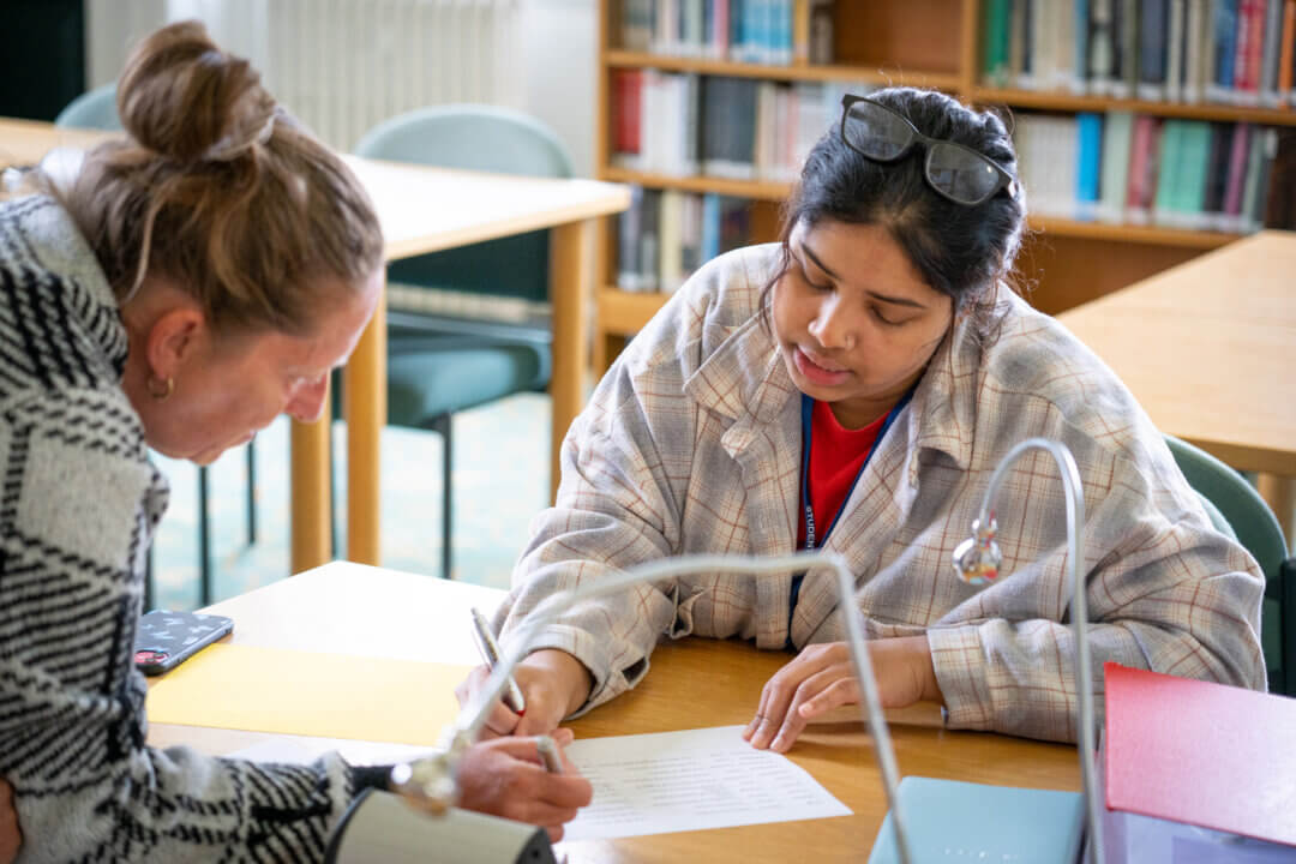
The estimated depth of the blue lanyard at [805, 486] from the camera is 203 cm.
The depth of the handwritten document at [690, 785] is 172 cm.
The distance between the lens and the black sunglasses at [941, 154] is 188 cm.
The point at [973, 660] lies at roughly 185 cm from the camera.
